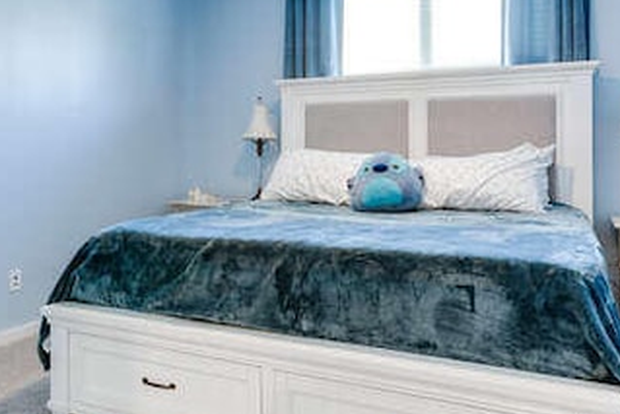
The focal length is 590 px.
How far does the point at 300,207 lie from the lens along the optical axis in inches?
123

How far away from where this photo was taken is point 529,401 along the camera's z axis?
5.24 ft

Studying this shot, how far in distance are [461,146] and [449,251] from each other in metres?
1.93

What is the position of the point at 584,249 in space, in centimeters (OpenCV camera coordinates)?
(82, 12, 193)

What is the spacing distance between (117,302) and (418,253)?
111cm

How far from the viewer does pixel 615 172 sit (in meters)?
3.52

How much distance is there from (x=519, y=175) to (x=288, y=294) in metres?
1.64

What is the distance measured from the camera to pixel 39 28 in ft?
10.4

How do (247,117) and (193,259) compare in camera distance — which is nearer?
(193,259)

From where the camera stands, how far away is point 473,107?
3544 mm

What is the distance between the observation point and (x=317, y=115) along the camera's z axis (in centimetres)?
393

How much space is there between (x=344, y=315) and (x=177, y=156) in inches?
120

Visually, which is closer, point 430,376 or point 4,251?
point 430,376

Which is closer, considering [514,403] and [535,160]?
[514,403]

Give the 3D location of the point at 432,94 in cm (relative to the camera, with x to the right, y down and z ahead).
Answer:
(72, -69, 362)

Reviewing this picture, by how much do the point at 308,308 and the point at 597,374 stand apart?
0.76m

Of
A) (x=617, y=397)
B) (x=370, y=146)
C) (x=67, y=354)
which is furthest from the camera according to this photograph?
(x=370, y=146)

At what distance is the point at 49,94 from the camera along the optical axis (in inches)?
130

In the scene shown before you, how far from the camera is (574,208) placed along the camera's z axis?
10.7ft

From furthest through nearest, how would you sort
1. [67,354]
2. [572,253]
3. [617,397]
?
[67,354]
[572,253]
[617,397]

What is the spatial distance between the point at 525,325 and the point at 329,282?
0.54m

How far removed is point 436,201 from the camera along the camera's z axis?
307cm

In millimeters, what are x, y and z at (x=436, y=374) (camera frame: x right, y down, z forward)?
(324, 435, 1676)
